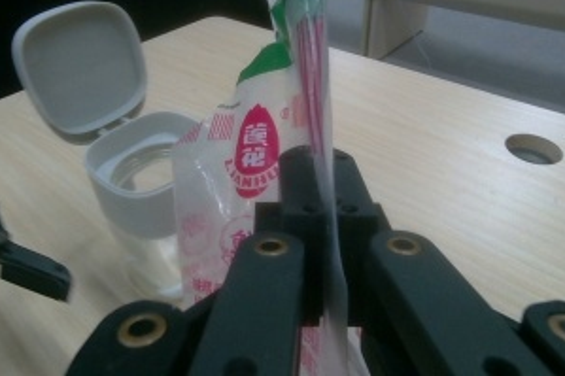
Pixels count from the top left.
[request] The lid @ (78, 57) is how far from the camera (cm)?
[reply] roughly 24.7cm
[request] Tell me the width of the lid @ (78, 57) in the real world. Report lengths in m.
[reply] roughly 0.077m
